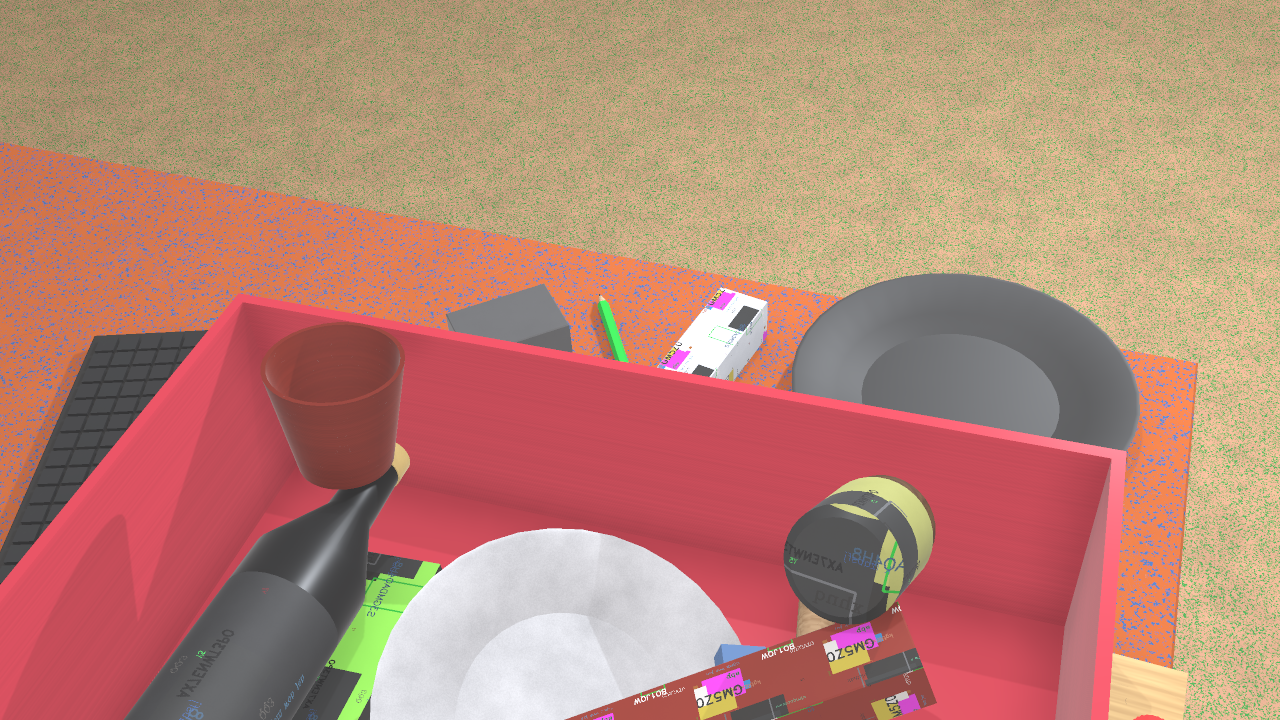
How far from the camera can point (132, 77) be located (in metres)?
2.692

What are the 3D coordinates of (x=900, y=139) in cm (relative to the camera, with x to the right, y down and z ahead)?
(47.3, -40.0, 237.1)

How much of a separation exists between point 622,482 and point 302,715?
10.58 inches

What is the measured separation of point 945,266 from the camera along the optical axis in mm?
2103

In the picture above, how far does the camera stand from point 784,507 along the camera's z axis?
88.6 cm

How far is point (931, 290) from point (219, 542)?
23.99 inches

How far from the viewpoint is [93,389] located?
1086mm

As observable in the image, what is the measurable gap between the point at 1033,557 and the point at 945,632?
0.273 feet

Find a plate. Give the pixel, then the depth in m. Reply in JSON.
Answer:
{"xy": [972, 358], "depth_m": 1.072}

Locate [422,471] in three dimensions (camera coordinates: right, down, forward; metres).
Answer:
(-0.164, 0.084, 0.987)

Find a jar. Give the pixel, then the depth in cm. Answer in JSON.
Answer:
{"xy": [859, 549], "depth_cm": 70.0}

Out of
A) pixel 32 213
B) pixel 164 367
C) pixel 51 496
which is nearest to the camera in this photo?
pixel 51 496

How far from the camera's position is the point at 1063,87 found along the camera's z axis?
2466 millimetres

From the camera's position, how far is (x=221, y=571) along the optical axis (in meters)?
0.950

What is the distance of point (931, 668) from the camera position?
0.862 metres

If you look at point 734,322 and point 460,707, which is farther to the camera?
point 734,322

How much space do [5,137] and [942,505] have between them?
90.32 inches

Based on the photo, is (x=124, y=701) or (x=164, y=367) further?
(x=164, y=367)

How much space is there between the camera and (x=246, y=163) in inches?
95.87
